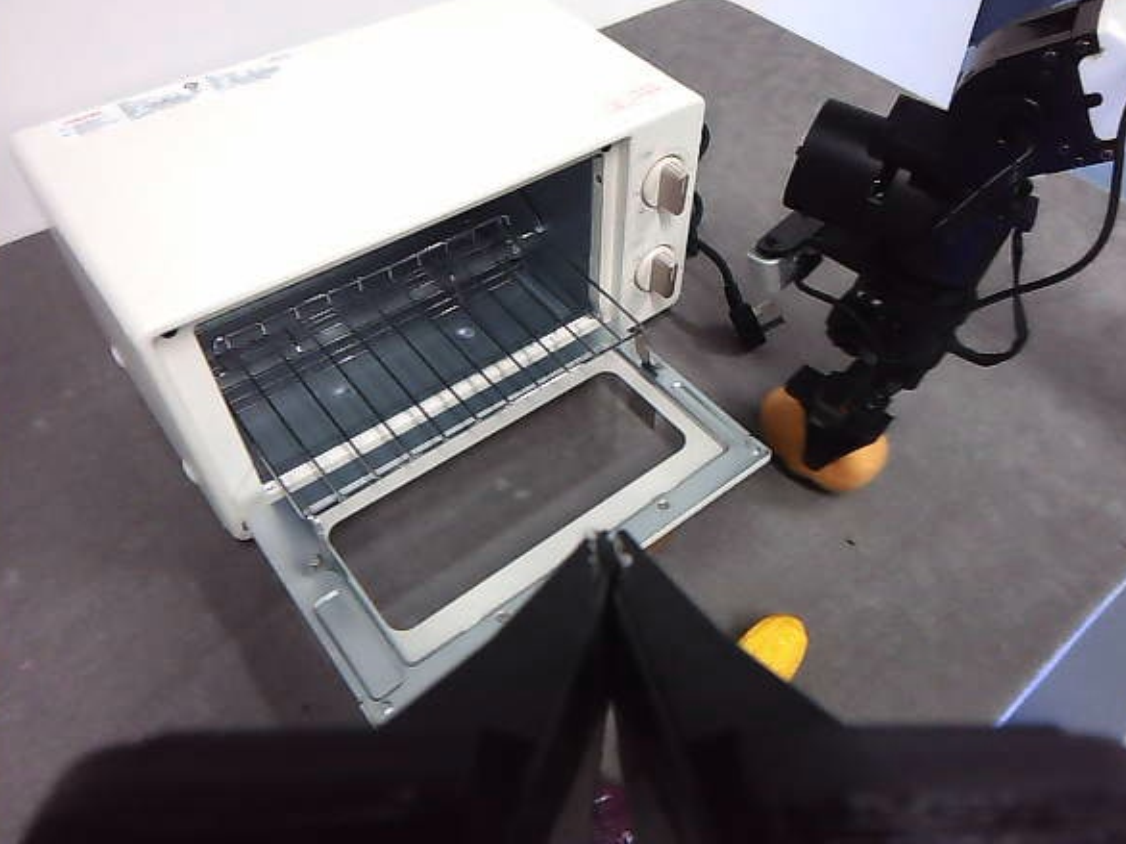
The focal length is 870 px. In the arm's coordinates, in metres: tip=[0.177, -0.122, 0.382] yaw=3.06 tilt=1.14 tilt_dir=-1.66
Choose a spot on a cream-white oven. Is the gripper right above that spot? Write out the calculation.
Cream-white oven: pixel (366, 131)
Going straight down, the gripper lands: below the image
Gap right in the image ≈ -0.137 m
Gap up in the image ≈ 0.399 m
Image right, in the arm's axes = (cos(yaw), sin(yaw)) = (cos(3.06), sin(3.06)) = (-0.997, 0.082)
Image up, in the arm's axes = (-sin(yaw), cos(yaw)) = (-0.082, -0.997)
Move = gap right * image right + gap up * image up = -0.137 * (-0.997, 0.082) + 0.399 * (-0.082, -0.997) = (0.104, -0.409) m
New position = tip + move = (0.177, -0.122) + (0.104, -0.409) = (0.281, -0.531) m
Distance to move = sqrt(0.104^2 + (-0.409)^2) = 0.422 m
Lined up (within 0.02 m)? 0.422 >= 0.02, so no
